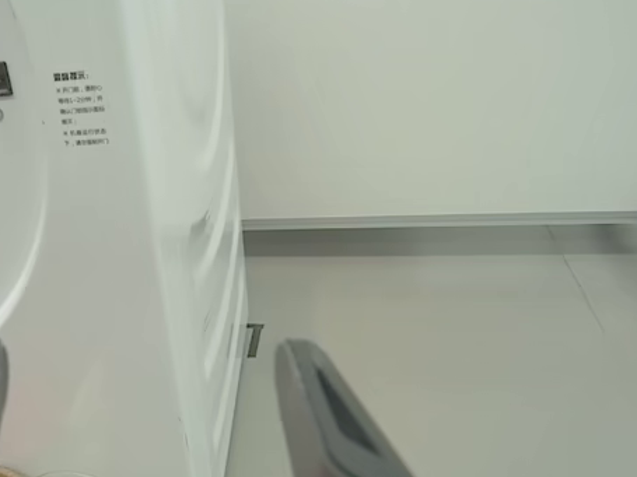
**Question:** Guess how far the spot at pixel column 276, row 267 is from the lens.
A. 124.5 centimetres B. 33.8 centimetres C. 239.1 centimetres D. 64.8 centimetres
**Answer:** A

**Question:** Along the viewing direction, how far away is the spot at pixel column 451, row 118?
A. 27.4 centimetres B. 55.8 centimetres C. 13.5 centimetres D. 113.6 centimetres
**Answer:** D

**Question:** Does the spot at pixel column 308, row 122 sit beyond the 150 centimetres mark from the camera?
A. No B. Yes
**Answer:** A

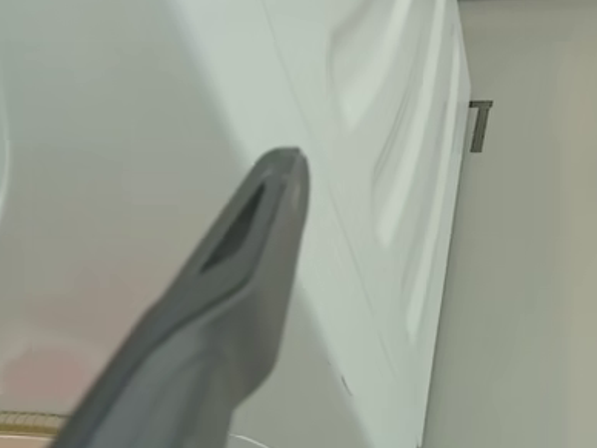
**Question:** Guess how far the spot at pixel column 93, row 160 is from the lens.
A. 61.5 centimetres B. 31.1 centimetres
**Answer:** B

**Question:** Along the viewing direction, how far away is the spot at pixel column 154, row 63?
A. 53.7 centimetres B. 26.8 centimetres
**Answer:** B

**Question:** Does the spot at pixel column 217, row 160 sit beyond the 13 centimetres mark from the camera?
A. Yes B. No
**Answer:** A

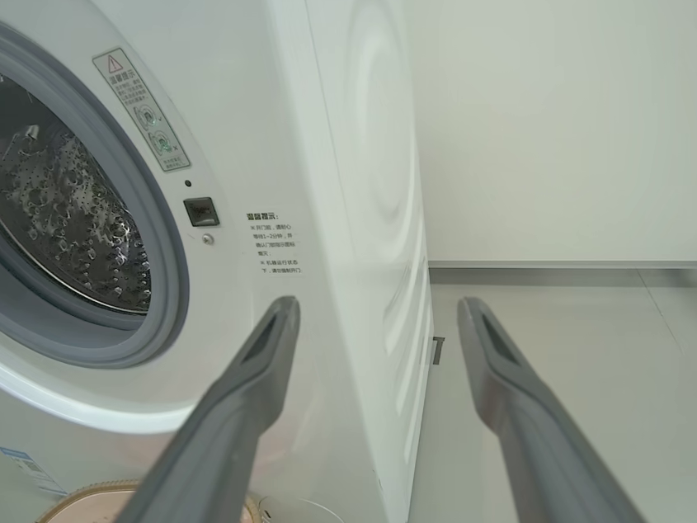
**Question:** Guess how far the spot at pixel column 412, row 396 is from the lens.
A. 58.2 centimetres B. 29.5 centimetres C. 81.6 centimetres D. 41.4 centimetres
**Answer:** A

**Question:** Along the viewing direction, how far away is the spot at pixel column 97, row 79?
A. 19.0 centimetres B. 42.5 centimetres C. 28.4 centimetres
**Answer:** C

**Question:** Does the spot at pixel column 384, row 318 sit beyond the 30 centimetres mark from the camera?
A. No B. Yes
**Answer:** B

